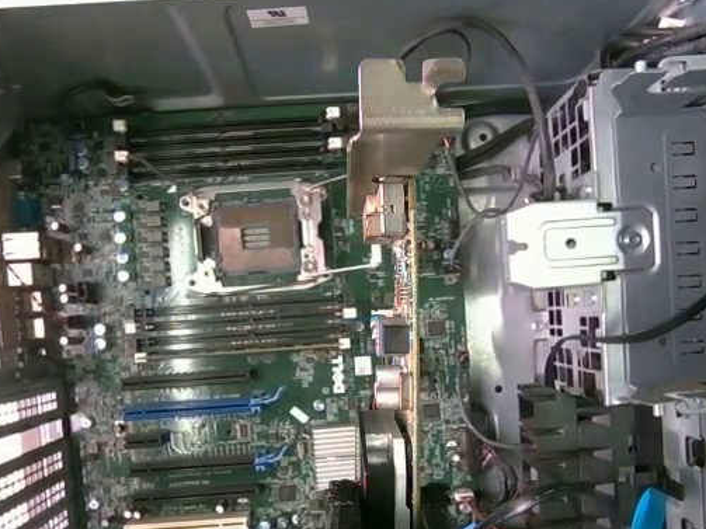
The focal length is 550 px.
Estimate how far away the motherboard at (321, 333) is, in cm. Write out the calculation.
Real span ≈ 28.4 cm
Opposite edges: (60, 353), (464, 323)
Span in the image = √((464 − 60)² + (353 − 323)²) = 405 px
Distance from the camera = focal length × real span ÷ span in the image = 550 × 28.4 ÷ 405 = 38.6 cm
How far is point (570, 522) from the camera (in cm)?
32.6
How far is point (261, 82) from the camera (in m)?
0.351
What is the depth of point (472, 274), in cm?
40.1
